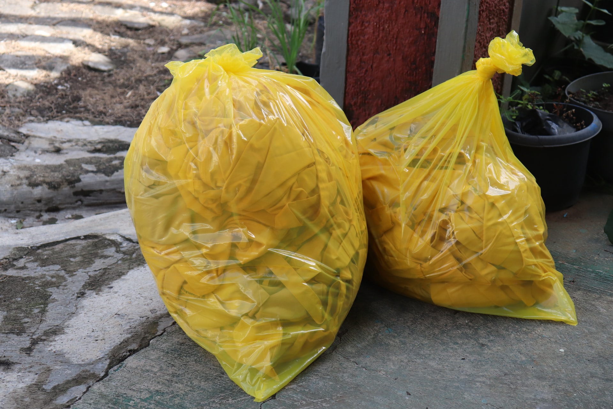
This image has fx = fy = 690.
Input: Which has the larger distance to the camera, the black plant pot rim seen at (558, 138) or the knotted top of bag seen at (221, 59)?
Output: the black plant pot rim
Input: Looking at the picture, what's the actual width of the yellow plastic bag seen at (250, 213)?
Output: 43 cm
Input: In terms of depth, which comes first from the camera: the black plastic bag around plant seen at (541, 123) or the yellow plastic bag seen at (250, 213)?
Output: the yellow plastic bag
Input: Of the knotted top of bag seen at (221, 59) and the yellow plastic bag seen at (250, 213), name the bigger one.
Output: the yellow plastic bag
